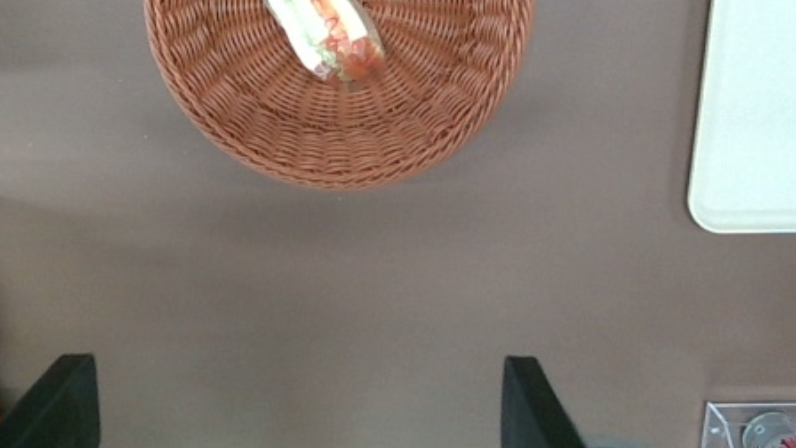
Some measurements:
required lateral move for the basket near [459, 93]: right
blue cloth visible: no
